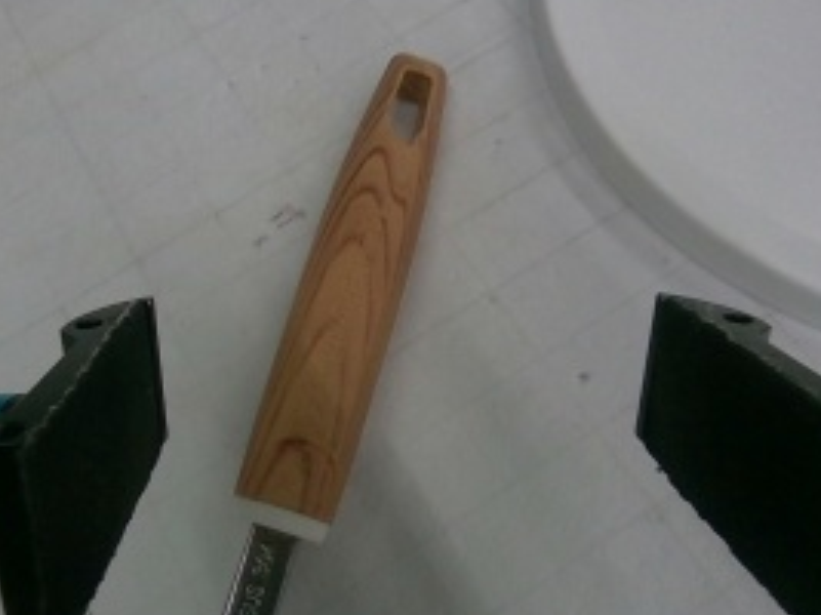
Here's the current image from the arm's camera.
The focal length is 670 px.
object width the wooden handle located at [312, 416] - 2.1 cm
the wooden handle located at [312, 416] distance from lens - 13.7 cm
